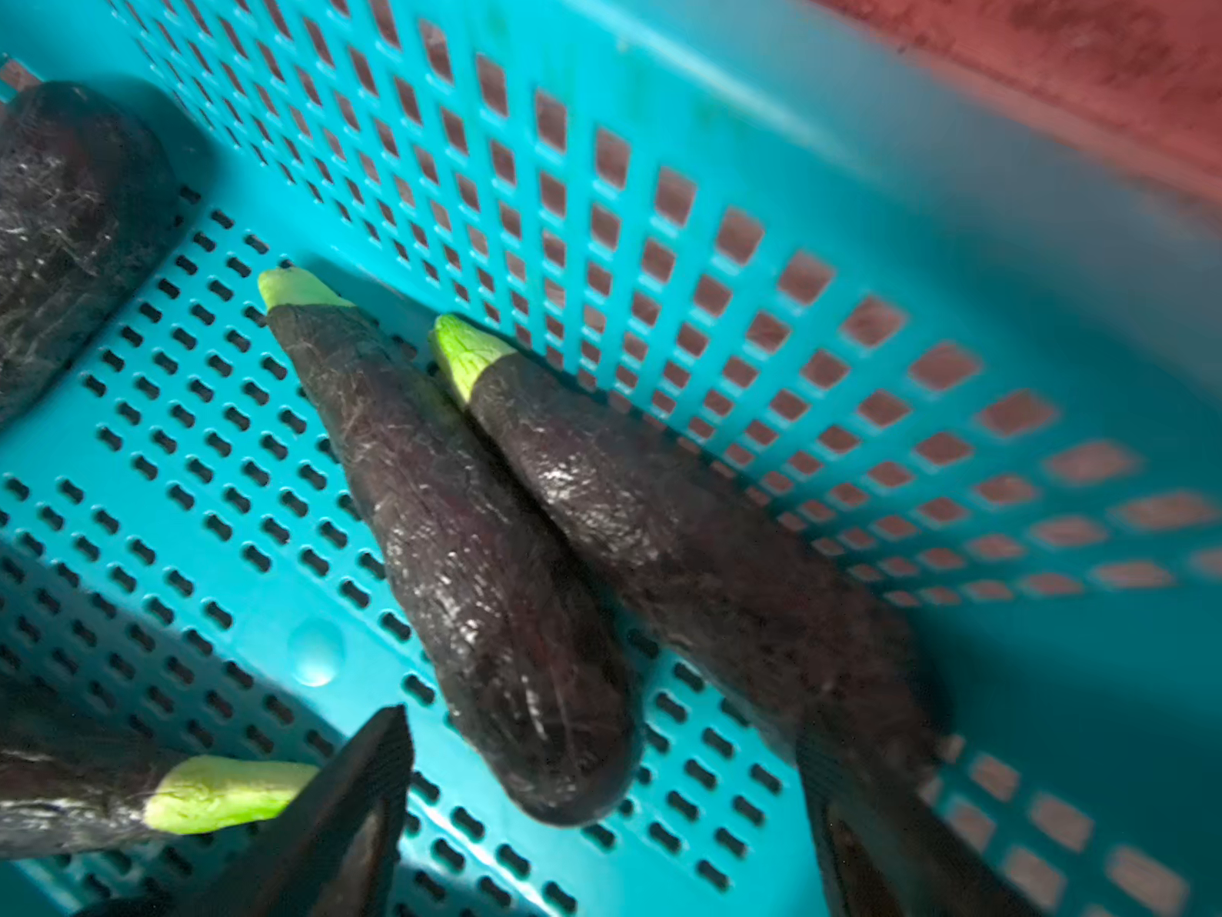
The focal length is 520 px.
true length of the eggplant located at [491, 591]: 136 mm
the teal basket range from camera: 66 mm
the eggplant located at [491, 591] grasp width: 37 mm
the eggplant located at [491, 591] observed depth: 120 mm
